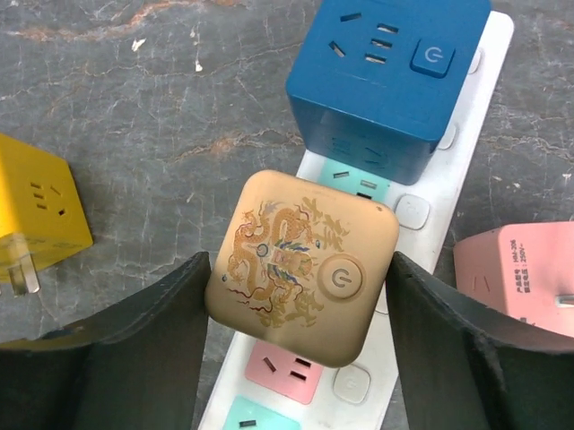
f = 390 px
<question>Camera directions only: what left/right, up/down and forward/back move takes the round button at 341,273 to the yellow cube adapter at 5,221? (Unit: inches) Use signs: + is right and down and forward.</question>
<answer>(-6.0, -0.6, 2.2)</answer>
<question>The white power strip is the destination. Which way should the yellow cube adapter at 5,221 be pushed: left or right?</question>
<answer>right</answer>
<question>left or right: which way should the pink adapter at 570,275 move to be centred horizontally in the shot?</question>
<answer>left</answer>
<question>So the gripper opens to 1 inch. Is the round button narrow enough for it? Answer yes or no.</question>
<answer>yes</answer>
